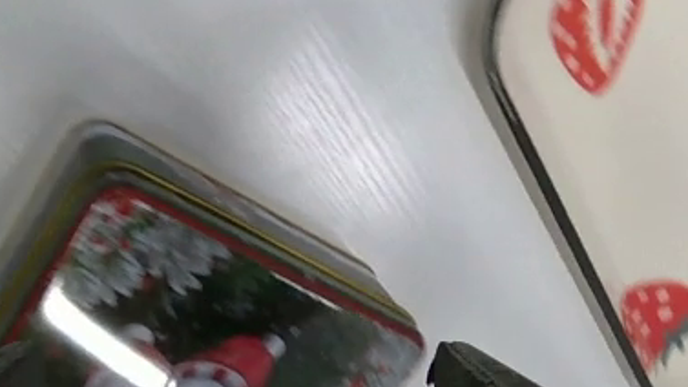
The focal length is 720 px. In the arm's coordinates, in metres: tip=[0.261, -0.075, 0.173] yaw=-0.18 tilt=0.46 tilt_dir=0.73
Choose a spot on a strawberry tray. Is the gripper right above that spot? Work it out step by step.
Strawberry tray: at (668, 31)
Where the gripper would land: (142, 147)
Error right in the image ≈ 0.250 m
Error up in the image ≈ 0.021 m
Image right, in the arm's axes = (cos(yaw), sin(yaw)) = (cos(-0.18), sin(-0.18)) = (0.984, -0.179)
Image up, in the arm's axes = (-sin(yaw), cos(yaw)) = (0.179, 0.984)
Move = error right × image right + error up × image up = 0.250 × (0.984, -0.179) + 0.021 × (0.179, 0.984) = (0.250, -0.024) m
Target = tip + move = (0.261, -0.075) + (0.250, -0.024) = (0.511, -0.099) m
Distance to move = √(0.250² + (-0.024)²) = 0.251 m
Lined up (within 0.02 m)? 0.251 ≥ 0.02, so no
